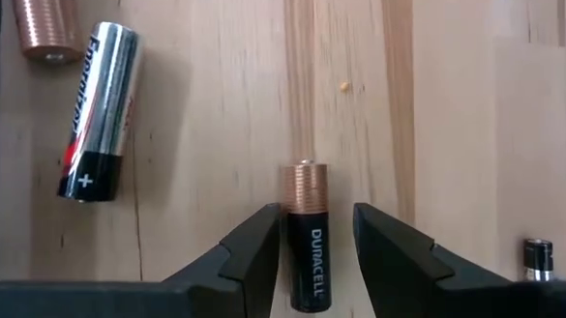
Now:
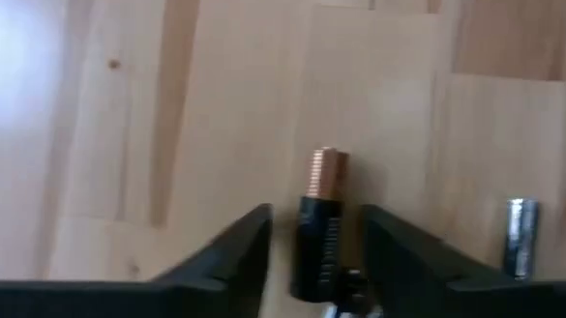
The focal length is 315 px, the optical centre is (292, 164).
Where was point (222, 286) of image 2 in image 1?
on the gripper
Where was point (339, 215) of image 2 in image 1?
moved
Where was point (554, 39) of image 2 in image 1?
out of view
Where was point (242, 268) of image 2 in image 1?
on the gripper
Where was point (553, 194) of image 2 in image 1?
out of view
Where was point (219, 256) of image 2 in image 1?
on the gripper
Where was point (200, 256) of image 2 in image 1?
on the gripper
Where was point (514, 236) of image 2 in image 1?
out of view
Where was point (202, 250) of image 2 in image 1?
on the gripper
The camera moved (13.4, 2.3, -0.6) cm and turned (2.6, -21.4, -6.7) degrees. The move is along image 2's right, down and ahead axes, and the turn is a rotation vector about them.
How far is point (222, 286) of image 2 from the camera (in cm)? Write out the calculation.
Same point in image 1: it moves with the camera, so can't triangulate
Estimated depth ~ 5.4 cm
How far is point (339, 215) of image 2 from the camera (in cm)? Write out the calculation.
Same point in image 1: it moved, so can't triangulate
Estimated depth ~ 9.4 cm
